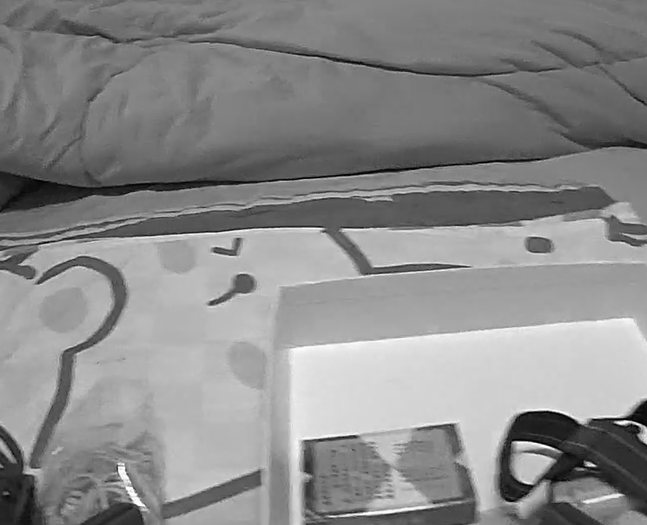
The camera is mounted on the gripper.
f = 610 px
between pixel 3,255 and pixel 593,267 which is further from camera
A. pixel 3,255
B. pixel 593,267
A
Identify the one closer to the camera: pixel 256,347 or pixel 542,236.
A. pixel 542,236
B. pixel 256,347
B
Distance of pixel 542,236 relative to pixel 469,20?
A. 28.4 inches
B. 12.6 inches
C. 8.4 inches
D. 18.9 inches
B
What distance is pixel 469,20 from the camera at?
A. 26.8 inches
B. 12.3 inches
A
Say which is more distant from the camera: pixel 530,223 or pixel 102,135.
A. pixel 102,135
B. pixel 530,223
A
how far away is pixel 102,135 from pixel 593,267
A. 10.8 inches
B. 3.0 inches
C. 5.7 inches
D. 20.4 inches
D
